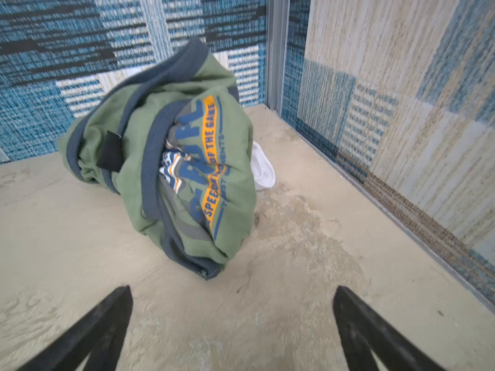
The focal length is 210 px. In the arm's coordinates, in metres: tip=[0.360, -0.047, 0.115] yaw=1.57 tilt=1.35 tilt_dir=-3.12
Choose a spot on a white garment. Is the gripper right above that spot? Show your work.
White garment: at (263, 172)
Going straight down, the gripper lands at: (242, 363)
Gap right in the picture ≈ 0.037 m
Gap up in the picture ≈ 0.168 m
Picture right, in the arm's axes = (cos(yaw), sin(yaw)) = (cos(1.57), sin(1.57)) = (0.001, 1.000)
Picture up, in the arm's axes = (-sin(yaw), cos(yaw)) = (-1.000, 0.001)
Move = gap right · picture right + gap up · picture up = 0.037 · (0.001, 1.000) + 0.168 · (-1.000, 0.001) = (-0.168, 0.037) m
Goal = tip + move = (0.360, -0.047) + (-0.168, 0.037) = (0.192, -0.010) m
Length of the move = √((-0.168)² + 0.037²) = 0.172 m
Lined up (within 0.02 m)? 0.172 ≥ 0.02, so no
